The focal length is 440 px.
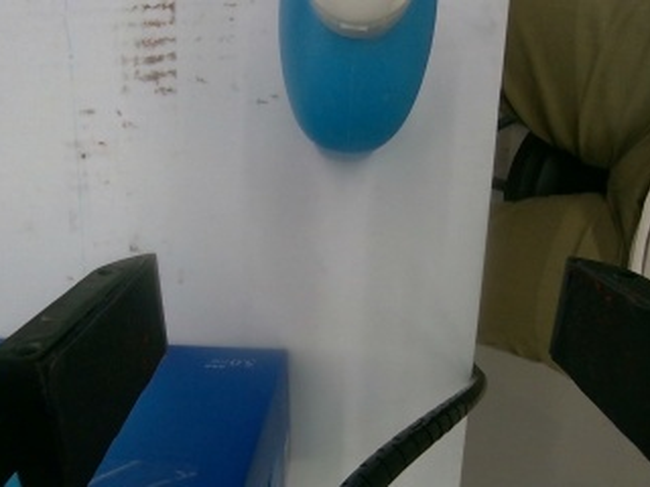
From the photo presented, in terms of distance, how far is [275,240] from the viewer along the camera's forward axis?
0.323 meters

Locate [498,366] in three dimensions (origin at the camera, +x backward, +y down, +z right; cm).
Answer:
(-96.7, 26.8, 37.7)

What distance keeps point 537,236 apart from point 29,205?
1.483ft

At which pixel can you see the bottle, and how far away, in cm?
[356,78], 14.1 cm

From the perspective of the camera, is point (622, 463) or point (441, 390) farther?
point (622, 463)

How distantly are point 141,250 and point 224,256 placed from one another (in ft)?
0.208

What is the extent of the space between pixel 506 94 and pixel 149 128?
1.158 ft

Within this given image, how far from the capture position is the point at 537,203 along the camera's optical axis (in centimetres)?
47.4

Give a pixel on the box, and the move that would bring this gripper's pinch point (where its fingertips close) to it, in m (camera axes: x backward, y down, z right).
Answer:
[196,416], offset (-0.130, 0.089, -0.079)

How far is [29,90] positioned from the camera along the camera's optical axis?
311 millimetres

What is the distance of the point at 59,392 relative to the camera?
0.201 feet

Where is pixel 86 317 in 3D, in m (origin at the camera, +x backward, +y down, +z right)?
(-0.071, 0.012, -0.039)

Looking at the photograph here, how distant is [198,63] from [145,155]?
0.246 feet

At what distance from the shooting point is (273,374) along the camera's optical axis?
0.295 m

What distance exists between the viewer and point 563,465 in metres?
1.001

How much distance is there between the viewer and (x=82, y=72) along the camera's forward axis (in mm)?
308

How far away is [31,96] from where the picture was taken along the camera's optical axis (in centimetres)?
31.1

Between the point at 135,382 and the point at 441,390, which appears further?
the point at 441,390

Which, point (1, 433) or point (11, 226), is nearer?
point (1, 433)
